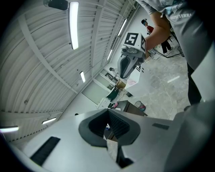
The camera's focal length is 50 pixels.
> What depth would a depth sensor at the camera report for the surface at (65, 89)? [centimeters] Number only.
223
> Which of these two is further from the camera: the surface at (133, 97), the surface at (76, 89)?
surface at (76, 89)
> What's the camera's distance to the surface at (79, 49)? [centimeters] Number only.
150
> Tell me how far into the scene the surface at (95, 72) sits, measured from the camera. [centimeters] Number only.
458
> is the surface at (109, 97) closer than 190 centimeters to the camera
no
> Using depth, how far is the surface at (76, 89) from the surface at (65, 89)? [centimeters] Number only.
123
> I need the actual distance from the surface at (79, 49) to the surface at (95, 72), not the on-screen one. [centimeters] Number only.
309
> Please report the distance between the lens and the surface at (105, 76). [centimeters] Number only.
492
